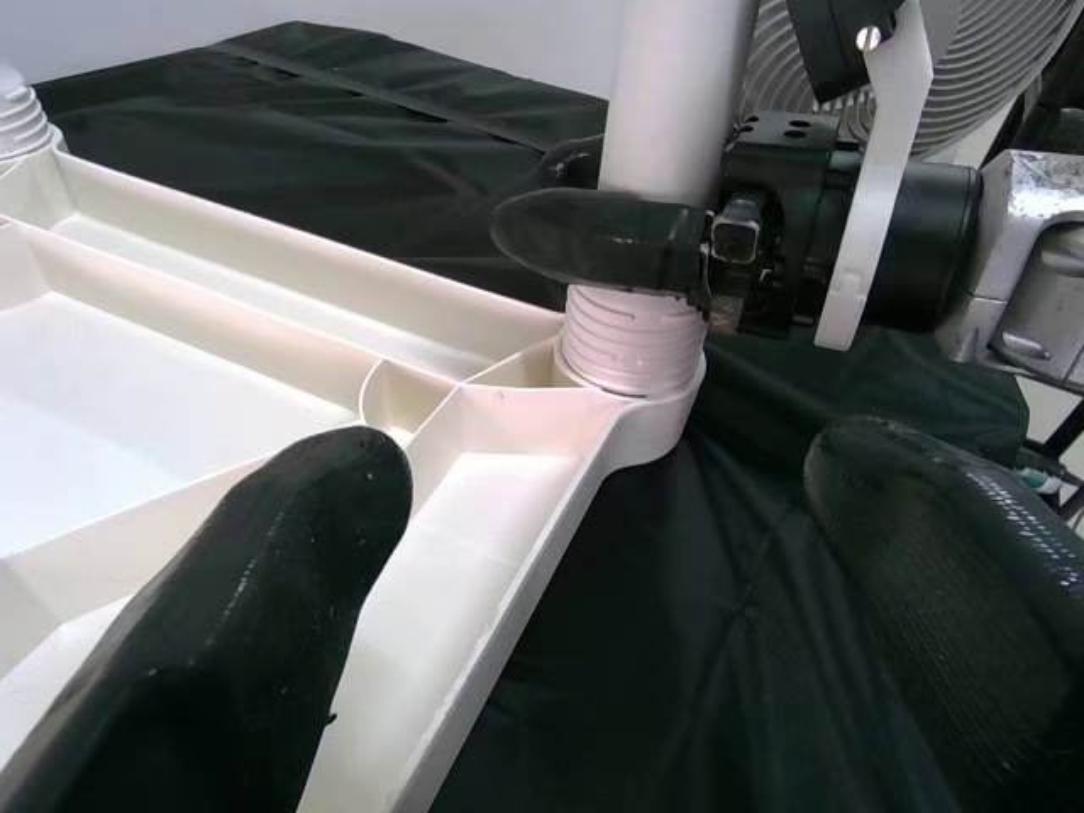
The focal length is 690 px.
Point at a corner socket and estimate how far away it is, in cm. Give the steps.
Pixel: (630, 349)
Edges: (561, 335), (701, 352)
Apparent size = sqrt((701 - 561)^2 + (352 - 335)^2) = 141 px
Actual size: about 4.7 cm
Depth = focal length * actual size / apparent size = 690 * 4.7 / 141 = 23.0 cm
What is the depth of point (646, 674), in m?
0.199
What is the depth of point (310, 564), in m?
0.069
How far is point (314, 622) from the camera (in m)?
0.069
